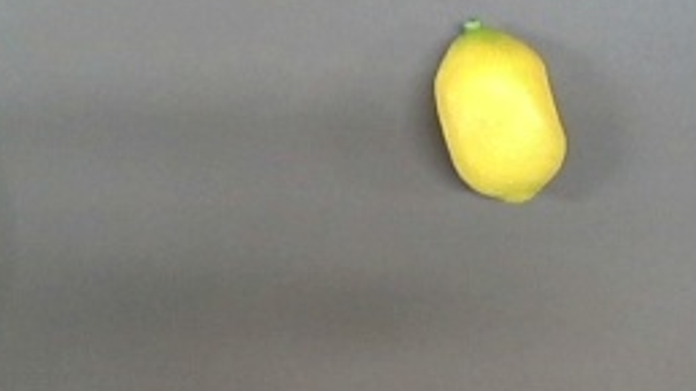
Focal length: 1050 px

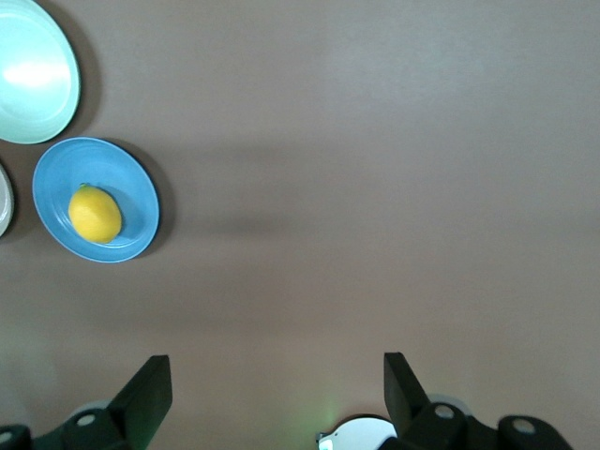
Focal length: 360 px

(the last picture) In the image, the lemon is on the left.
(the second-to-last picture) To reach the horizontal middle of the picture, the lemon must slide left.
